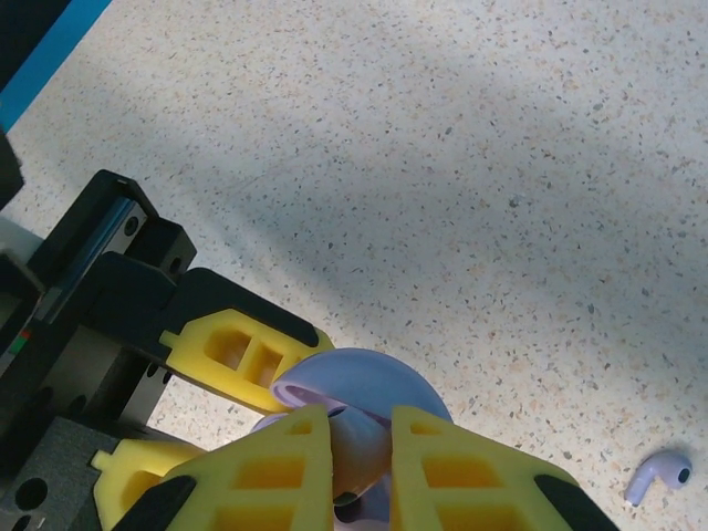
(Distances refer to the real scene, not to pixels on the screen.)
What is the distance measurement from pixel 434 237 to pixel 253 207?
13.4 centimetres

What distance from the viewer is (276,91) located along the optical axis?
335mm

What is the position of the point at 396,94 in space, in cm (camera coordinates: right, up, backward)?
(2.8, 12.0, -29.7)

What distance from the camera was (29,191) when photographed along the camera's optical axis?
0.411 metres

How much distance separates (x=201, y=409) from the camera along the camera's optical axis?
0.288 m

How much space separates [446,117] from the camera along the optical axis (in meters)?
0.280

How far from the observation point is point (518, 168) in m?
0.255

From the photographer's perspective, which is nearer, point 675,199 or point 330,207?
point 675,199

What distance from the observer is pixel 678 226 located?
220 mm

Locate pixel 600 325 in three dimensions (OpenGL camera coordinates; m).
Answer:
(0.126, -0.029, -0.221)

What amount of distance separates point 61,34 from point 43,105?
10.1cm

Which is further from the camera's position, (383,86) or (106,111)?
(106,111)

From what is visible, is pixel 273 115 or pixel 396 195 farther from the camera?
pixel 273 115

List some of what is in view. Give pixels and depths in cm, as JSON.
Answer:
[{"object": "pale purple earbud", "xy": [360, 448], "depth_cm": 9.1}, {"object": "case lid", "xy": [365, 382], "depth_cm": 10.0}]

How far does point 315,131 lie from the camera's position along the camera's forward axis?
12.30 inches

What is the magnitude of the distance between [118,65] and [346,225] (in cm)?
30.4

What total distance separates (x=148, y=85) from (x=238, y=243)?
197mm

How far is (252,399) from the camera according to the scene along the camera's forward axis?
10.9cm
